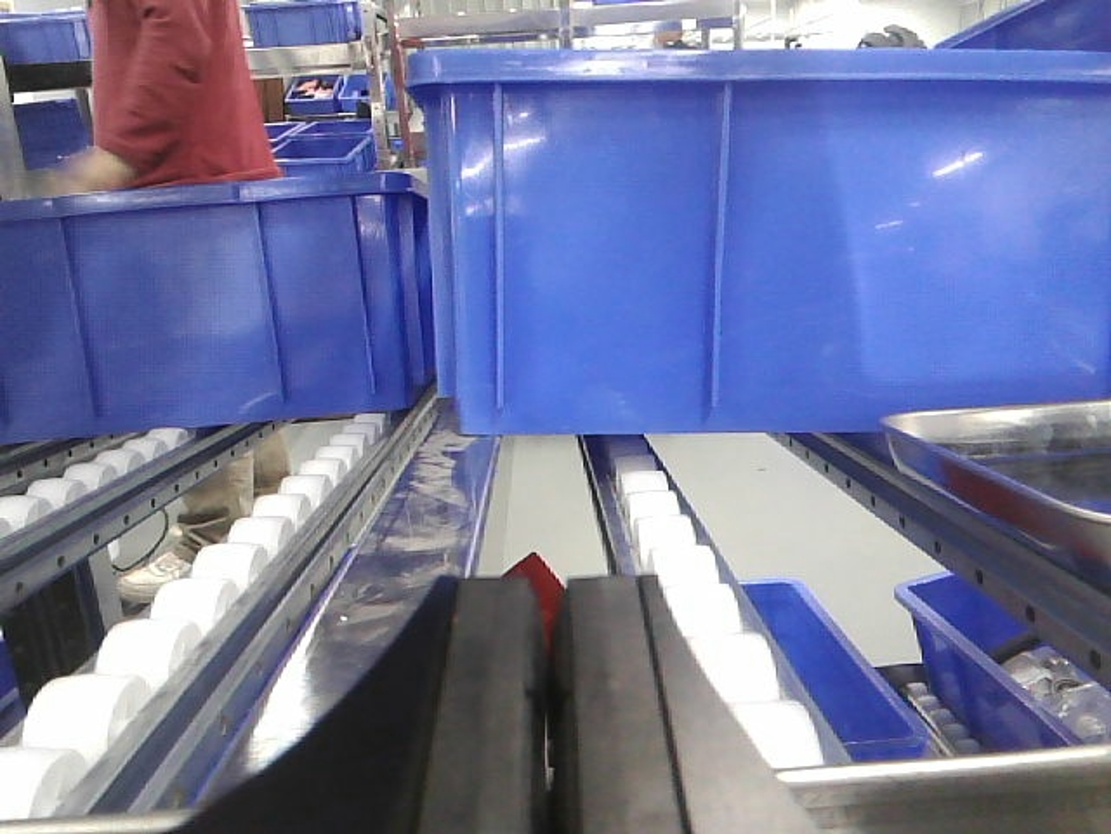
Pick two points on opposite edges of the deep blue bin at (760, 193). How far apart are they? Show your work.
Physical size ≈ 17.6 cm
Opposite edges: (760, 51), (760, 430)
Size in the image = 430 - 51 = 379 px
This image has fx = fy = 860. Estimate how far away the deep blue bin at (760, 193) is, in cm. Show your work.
Distance = focal length * physical size / size in the image = 860 * 17.6 / 379 = 39.9 cm
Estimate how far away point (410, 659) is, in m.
0.087
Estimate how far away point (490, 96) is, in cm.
37.3
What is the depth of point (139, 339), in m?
0.616
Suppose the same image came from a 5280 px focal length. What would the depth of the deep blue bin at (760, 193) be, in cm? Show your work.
Distance = focal length * physical size / size in the image = 5280 * 17.6 / 379 = 245.2 cm
